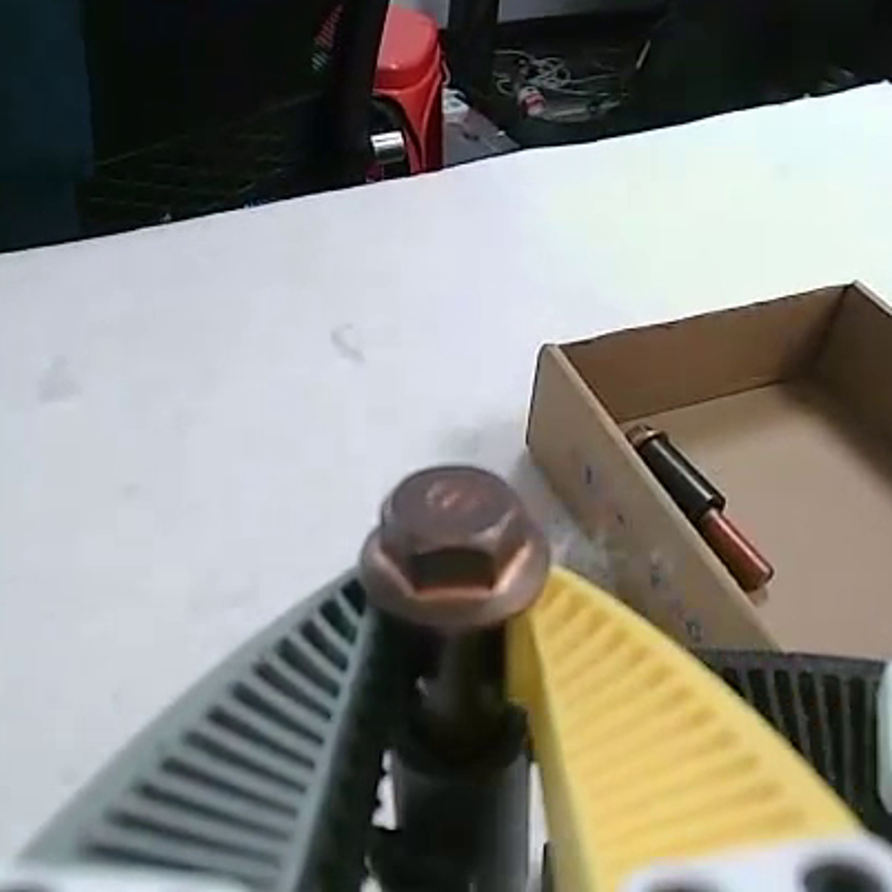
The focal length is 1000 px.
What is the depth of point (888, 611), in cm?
37.2
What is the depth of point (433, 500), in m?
0.111
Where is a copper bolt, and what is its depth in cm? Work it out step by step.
Position in the image: (455, 560)
Edges: (383, 516), (539, 590)
Apparent size = sqrt((539 - 383)^2 + (590 - 516)^2) = 173 px
Real size ≈ 1.9 cm
Distance = focal length * real size / apparent size = 1000 * 1.9 / 173 = 11.0 cm
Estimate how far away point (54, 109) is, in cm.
56.8
